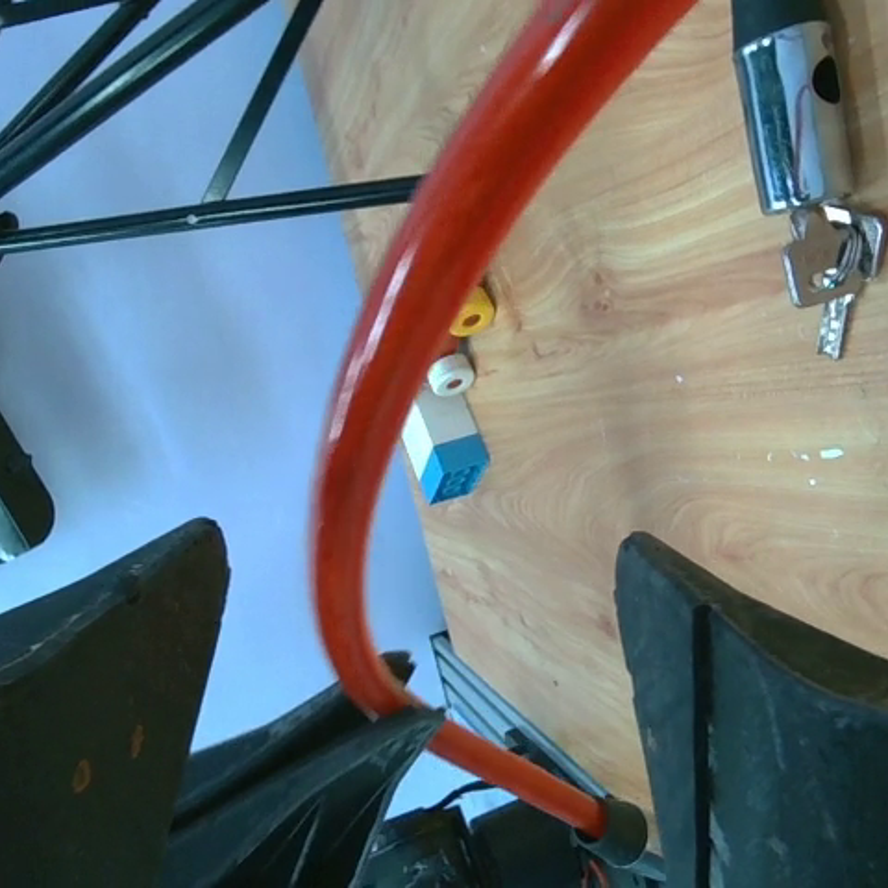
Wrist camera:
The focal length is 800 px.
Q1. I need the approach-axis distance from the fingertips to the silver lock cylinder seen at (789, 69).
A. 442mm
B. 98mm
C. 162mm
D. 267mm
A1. B

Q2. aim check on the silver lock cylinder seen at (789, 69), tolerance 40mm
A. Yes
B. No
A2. B

